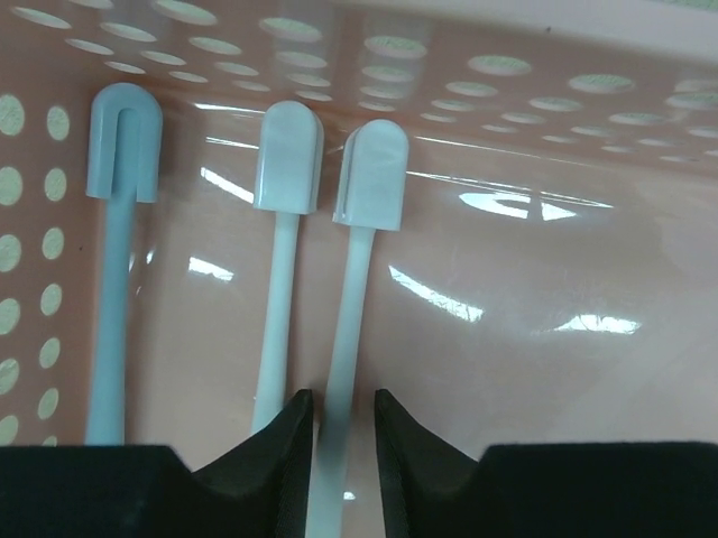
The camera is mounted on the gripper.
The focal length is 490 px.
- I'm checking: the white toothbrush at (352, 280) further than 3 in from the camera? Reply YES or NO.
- YES
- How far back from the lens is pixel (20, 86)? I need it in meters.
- about 0.096 m
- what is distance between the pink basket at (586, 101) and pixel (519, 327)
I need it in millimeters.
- about 81 mm
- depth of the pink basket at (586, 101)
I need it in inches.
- about 3.2 in
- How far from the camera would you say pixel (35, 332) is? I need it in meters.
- about 0.117 m
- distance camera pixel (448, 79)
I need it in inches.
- about 3.2 in
